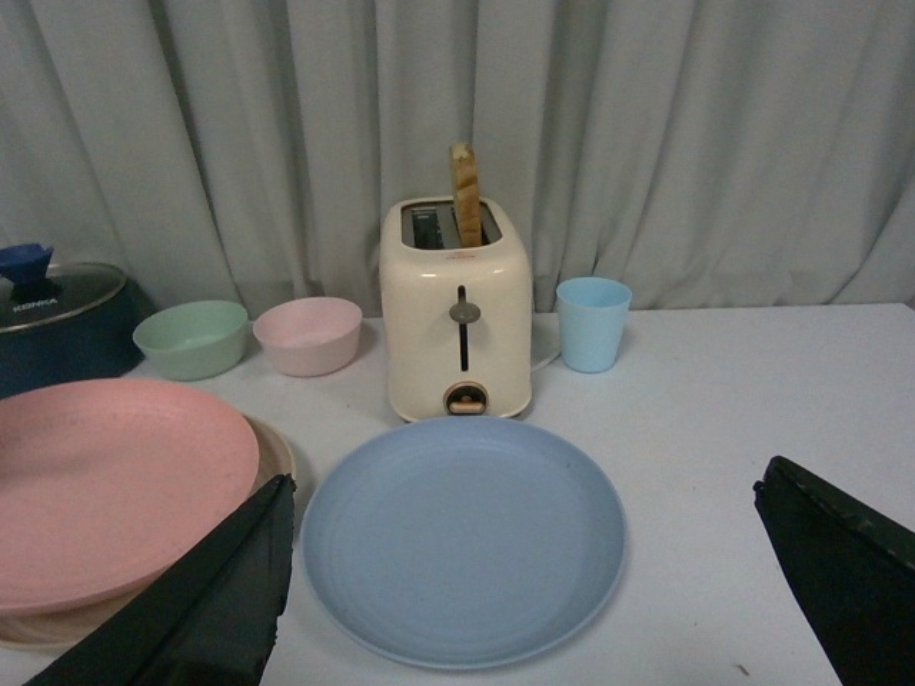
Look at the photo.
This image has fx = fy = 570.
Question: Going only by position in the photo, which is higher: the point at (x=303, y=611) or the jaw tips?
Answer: In the photo, the jaw tips appear higher than the point at (x=303, y=611).

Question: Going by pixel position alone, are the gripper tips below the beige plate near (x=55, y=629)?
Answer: No.

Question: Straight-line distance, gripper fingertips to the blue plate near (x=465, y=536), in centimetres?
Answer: Distance is 33.2 centimetres.

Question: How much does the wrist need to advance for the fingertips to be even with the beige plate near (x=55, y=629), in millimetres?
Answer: I'd say 140 millimetres.

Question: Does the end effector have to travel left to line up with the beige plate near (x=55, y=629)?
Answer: Yes.

